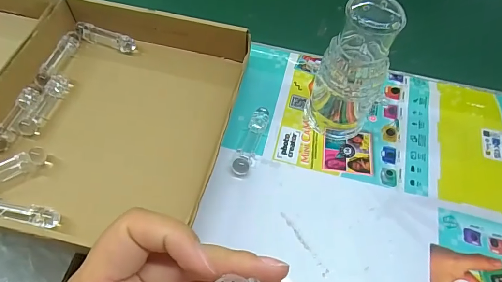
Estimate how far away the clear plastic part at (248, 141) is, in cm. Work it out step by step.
Edges: (265, 108), (236, 175)
Actual size ≈ 9.1 cm
Apparent size = √((265 − 236)² + (175 − 108)²) = 73 px
Focal length ≈ 360 px
Depth = focal length × actual size ÷ apparent size = 360 × 9.1 ÷ 73 = 44.9 cm
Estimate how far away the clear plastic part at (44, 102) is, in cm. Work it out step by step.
Edges: (65, 76), (23, 135)
Actual size ≈ 9.3 cm
Apparent size = √((65 − 23)² + (135 − 76)²) = 72 px
Depth = focal length × actual size ÷ apparent size = 360 × 9.3 ÷ 72 = 46.5 cm
